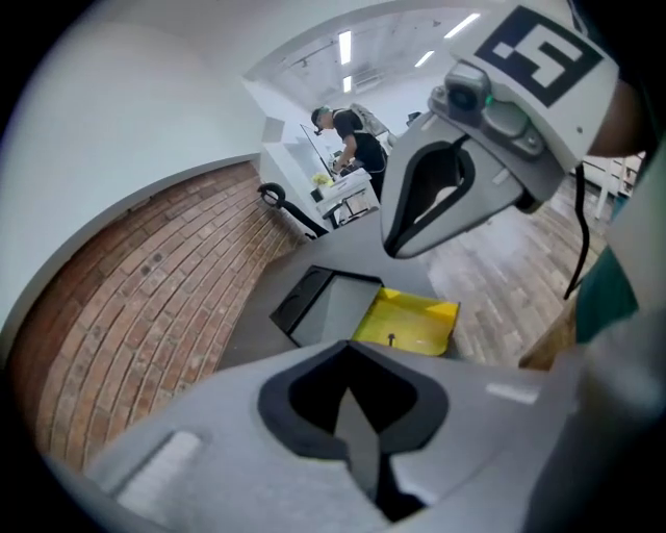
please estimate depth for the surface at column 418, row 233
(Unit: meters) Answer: 0.105 metres
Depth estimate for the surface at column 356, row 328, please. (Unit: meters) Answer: 0.279 metres
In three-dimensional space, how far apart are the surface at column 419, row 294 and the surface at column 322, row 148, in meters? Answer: 2.942 metres
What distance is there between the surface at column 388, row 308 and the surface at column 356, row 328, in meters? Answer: 0.101 metres
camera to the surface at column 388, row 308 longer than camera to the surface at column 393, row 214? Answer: yes
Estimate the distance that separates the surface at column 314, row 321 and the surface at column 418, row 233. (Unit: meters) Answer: 0.301 metres
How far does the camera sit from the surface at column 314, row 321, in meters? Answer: 0.342 metres
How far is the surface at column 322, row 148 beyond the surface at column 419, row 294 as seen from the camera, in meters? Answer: 2.022 metres
